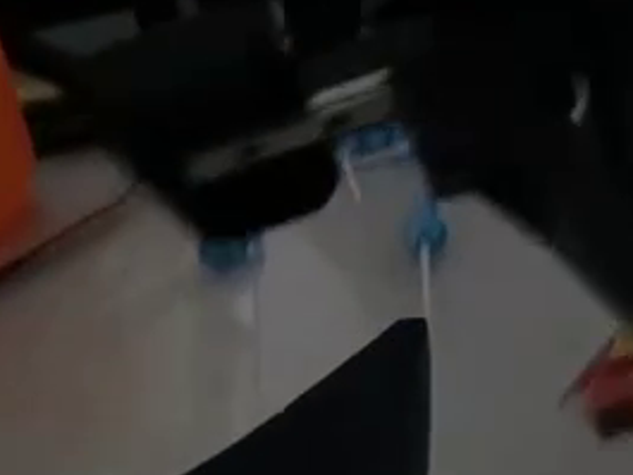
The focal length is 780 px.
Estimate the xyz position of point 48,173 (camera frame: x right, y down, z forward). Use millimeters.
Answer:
(-165, -41, 537)

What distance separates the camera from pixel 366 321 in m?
0.34

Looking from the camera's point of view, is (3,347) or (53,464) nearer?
(53,464)

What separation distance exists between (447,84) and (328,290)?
223mm

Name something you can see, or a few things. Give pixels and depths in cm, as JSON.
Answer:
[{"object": "candy", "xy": [622, 378], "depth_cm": 27.6}]

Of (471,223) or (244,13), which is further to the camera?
(471,223)

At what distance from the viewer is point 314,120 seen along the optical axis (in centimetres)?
17.5

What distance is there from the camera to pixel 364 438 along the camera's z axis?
2.79 inches

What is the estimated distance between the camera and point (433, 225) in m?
0.38

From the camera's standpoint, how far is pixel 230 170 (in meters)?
0.18

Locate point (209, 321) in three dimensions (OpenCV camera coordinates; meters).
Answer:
(-0.045, 0.037, 0.366)

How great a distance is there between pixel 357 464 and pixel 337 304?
0.29 metres

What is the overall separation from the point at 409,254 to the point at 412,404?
11.42 inches

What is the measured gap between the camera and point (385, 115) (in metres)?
0.18

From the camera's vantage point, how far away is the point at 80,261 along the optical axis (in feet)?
1.44

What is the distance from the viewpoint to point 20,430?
1.092ft

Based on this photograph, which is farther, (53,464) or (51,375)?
(51,375)

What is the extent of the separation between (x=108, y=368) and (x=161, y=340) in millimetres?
24
